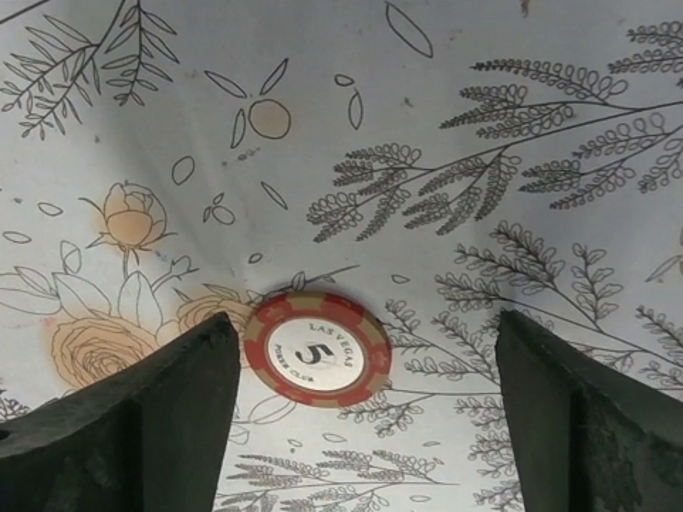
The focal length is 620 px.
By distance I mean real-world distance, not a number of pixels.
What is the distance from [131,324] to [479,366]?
0.096m

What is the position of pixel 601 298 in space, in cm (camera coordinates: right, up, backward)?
(6.1, -1.0, -14.2)

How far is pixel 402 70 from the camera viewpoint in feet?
0.396

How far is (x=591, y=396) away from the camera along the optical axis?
8.9 cm

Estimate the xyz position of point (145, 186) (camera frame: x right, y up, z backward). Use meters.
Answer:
(-0.046, 0.016, -0.147)

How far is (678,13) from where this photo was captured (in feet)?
0.347

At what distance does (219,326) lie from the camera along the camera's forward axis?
13.4 cm

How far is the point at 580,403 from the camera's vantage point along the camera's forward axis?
0.089m

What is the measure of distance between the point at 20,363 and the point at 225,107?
11.5 centimetres

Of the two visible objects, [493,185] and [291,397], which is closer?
[493,185]

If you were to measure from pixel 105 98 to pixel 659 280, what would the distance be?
0.131 m

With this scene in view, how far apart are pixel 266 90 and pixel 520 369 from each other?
3.07 inches

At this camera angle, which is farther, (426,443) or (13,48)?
(426,443)

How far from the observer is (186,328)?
0.564ft

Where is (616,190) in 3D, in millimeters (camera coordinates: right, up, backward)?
(58, 14, -126)

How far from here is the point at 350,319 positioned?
156mm

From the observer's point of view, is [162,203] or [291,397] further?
[291,397]

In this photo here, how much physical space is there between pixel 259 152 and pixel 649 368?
0.110m

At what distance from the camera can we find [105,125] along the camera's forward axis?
0.460 ft

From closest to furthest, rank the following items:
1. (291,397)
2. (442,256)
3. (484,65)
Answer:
(484,65)
(442,256)
(291,397)

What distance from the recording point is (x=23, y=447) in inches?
2.80

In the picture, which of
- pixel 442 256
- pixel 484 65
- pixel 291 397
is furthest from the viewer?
pixel 291 397
